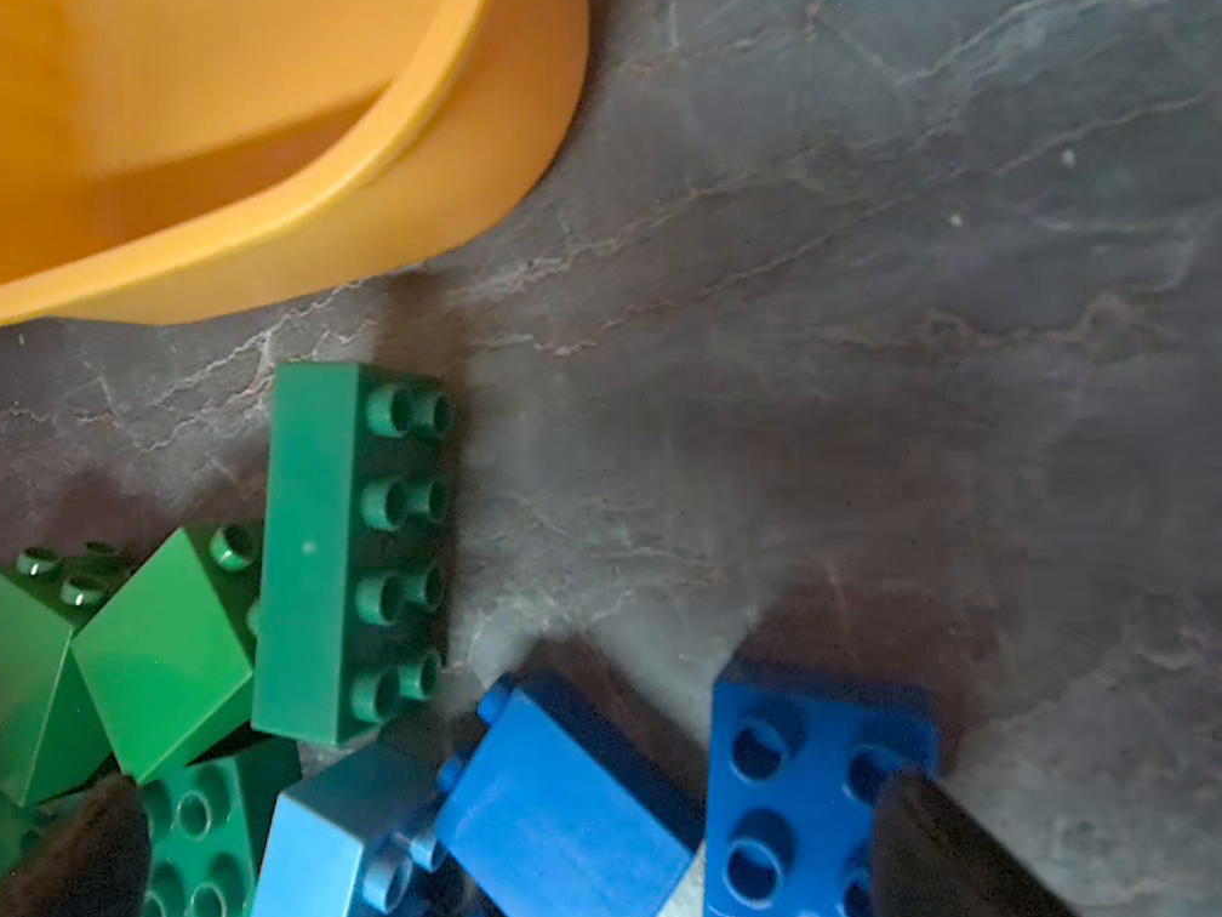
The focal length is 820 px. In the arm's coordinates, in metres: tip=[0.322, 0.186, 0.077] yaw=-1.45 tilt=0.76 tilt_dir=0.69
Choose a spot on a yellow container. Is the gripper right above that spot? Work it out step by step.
Yellow container: at (194, 66)
Where the gripper would land: (653, 699)
Offset right in the picture ≈ -0.112 m
Offset up in the picture ≈ 0.139 m
Picture right, in the arm's axes = (cos(yaw), sin(yaw)) = (cos(-1.45), sin(-1.45)) = (0.121, -0.993)
Picture up, in the arm's axes = (-sin(yaw), cos(yaw)) = (0.993, 0.121)
Move = offset right × picture right + offset up × picture up = -0.112 × (0.121, -0.993) + 0.139 × (0.993, 0.121) = (0.124, 0.128) m
Target = tip + move = (0.322, 0.186) + (0.124, 0.128) = (0.446, 0.314) m
Length of the move = √(0.124² + 0.128²) = 0.178 m
Lined up (within 0.02 m)? 0.178 ≥ 0.02, so no
